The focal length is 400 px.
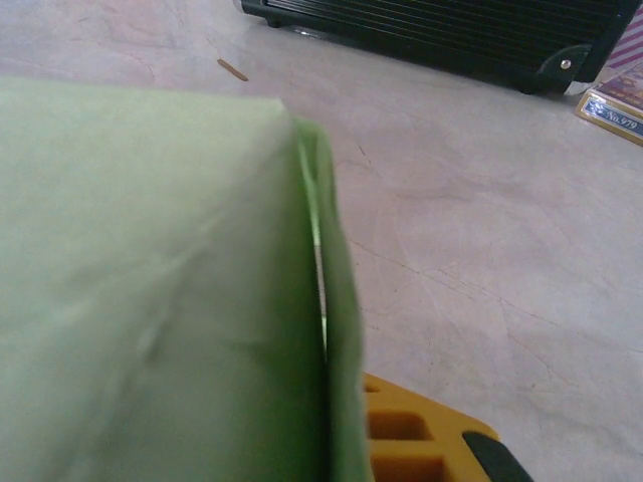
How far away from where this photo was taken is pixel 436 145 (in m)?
0.25

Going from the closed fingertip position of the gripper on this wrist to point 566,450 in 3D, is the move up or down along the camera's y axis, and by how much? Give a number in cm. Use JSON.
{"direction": "down", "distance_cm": 3.6}

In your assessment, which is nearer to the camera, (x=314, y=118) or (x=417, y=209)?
(x=417, y=209)

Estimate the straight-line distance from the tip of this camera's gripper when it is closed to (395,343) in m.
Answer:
0.07

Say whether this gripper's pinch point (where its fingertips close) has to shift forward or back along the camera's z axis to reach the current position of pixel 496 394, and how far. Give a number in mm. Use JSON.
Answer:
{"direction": "forward", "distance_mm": 51}

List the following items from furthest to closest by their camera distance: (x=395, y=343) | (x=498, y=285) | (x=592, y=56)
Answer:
(x=592, y=56), (x=498, y=285), (x=395, y=343)

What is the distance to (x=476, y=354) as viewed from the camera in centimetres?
15.4

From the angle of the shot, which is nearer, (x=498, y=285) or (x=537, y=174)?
(x=498, y=285)

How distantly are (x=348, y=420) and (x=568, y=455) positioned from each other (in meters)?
0.11

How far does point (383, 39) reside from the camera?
1.030 feet

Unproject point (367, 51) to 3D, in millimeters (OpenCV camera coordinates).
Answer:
(43, -163, 335)

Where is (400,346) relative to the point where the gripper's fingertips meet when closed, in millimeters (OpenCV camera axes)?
(31, 6, 62)

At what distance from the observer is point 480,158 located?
0.797ft

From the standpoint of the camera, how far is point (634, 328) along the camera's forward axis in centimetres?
16.7

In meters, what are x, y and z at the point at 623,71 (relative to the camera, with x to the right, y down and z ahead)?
(0.232, -0.129, 0.297)

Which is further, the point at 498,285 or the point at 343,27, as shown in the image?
the point at 343,27

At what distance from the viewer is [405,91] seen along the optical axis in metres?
0.29

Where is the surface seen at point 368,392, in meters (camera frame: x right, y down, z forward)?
(0.010, 0.029, 0.077)

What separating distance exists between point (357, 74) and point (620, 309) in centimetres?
23.2

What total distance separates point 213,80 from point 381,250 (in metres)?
0.19

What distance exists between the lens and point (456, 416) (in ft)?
0.22

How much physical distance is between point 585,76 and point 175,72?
291mm

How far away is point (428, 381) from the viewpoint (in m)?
0.15

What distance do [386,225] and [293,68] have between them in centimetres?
17.4

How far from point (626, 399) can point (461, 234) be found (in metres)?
0.09

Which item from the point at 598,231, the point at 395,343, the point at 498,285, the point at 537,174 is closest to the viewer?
the point at 395,343

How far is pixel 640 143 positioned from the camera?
262mm
